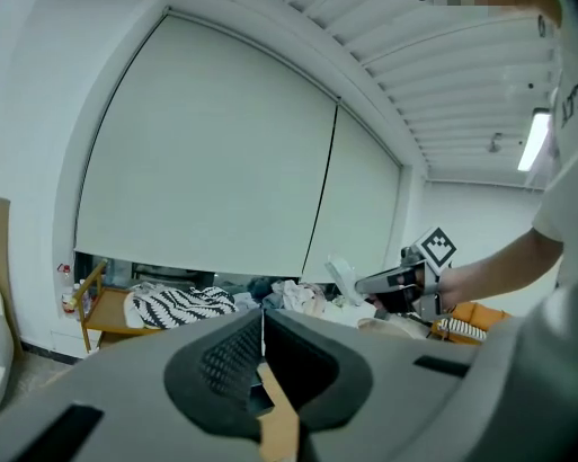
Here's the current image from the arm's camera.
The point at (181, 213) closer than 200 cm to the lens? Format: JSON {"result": true}
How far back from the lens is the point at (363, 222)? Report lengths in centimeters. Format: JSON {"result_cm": 215.4}
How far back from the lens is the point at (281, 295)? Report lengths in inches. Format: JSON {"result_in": 59.2}
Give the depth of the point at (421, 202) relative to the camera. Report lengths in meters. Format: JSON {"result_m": 3.031}
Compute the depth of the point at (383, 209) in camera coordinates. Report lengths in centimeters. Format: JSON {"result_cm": 246.6}
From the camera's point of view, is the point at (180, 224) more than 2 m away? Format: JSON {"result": false}
